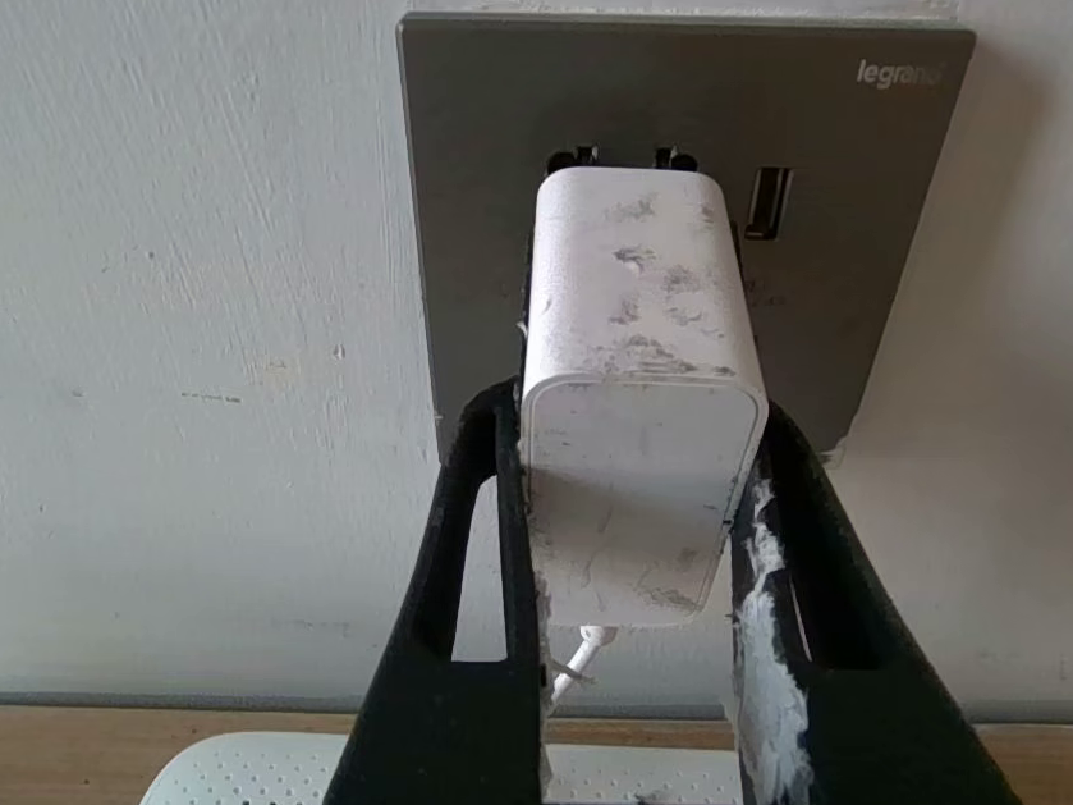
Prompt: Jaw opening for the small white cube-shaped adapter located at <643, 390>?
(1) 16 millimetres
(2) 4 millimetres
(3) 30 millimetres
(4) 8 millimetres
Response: 3

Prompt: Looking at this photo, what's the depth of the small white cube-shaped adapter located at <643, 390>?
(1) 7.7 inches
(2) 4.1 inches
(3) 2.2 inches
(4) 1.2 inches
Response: 2

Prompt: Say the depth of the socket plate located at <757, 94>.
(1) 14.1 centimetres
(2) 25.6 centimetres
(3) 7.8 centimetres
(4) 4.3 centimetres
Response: 1

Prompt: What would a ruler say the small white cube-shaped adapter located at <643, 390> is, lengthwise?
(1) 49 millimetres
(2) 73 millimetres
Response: 2

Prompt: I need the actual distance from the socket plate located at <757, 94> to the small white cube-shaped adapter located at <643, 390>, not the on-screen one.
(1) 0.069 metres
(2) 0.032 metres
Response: 1

